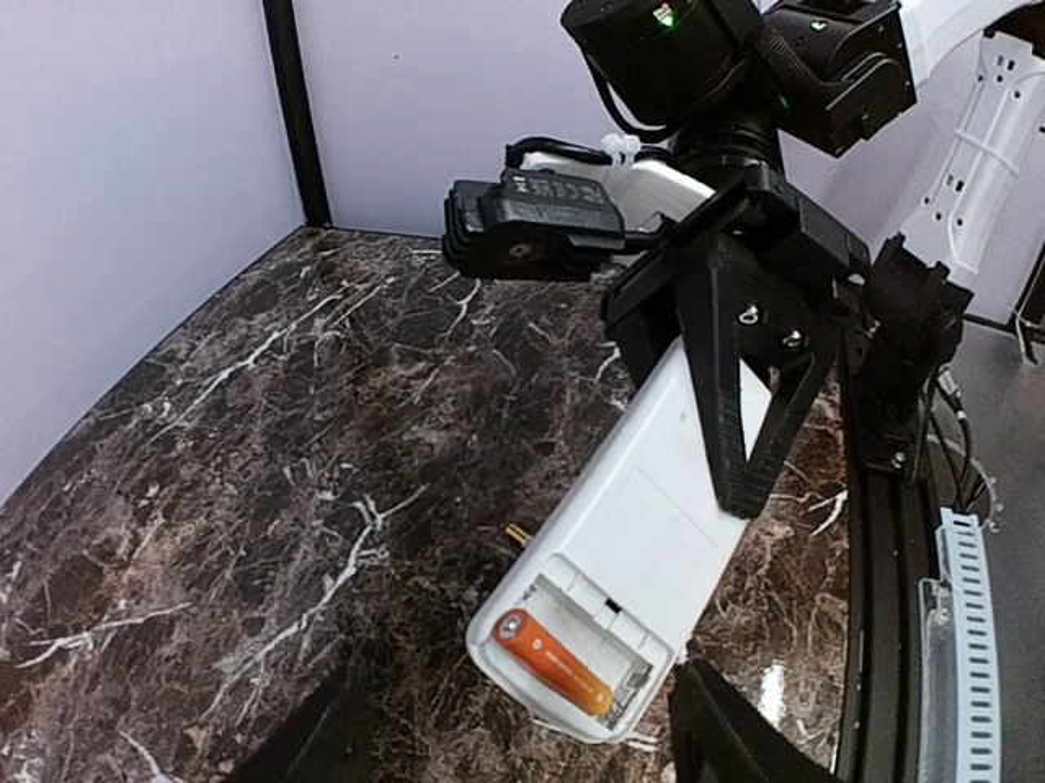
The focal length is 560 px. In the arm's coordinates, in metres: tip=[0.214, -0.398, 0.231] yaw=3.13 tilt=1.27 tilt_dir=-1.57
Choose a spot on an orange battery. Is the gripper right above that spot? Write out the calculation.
Orange battery: pixel (520, 635)
Spot straight below the gripper: below the picture
Offset right in the picture ≈ -0.001 m
Offset up in the picture ≈ 0.020 m
Picture right, in the arm's axes = (cos(yaw), sin(yaw)) = (cos(3.13), sin(3.13)) = (-1.000, 0.012)
Picture up, in the arm's axes = (-sin(yaw), cos(yaw)) = (-0.012, -1.000)
Move = offset right · picture right + offset up · picture up = -0.001 · (-1.000, 0.012) + 0.020 · (-0.012, -1.000) = (0.001, -0.020) m
Goal = tip + move = (0.214, -0.398) + (0.001, -0.020) = (0.215, -0.418) m
Length of the move = √(0.001² + (-0.020)²) = 0.02002 m
Lined up (within 0.02 m)? 0.02002 ≥ 0.02, so no
